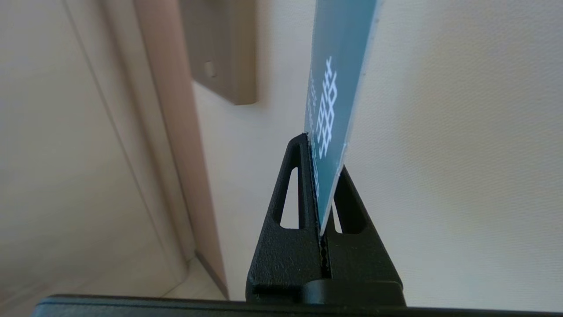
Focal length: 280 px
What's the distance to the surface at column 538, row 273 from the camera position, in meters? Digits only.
0.127
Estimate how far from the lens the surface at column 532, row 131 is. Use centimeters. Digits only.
10.6
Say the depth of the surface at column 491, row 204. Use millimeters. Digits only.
128
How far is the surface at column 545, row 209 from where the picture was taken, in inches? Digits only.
4.5
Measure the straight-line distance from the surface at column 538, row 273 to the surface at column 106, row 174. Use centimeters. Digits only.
67.4
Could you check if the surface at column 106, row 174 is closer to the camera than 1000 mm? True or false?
True
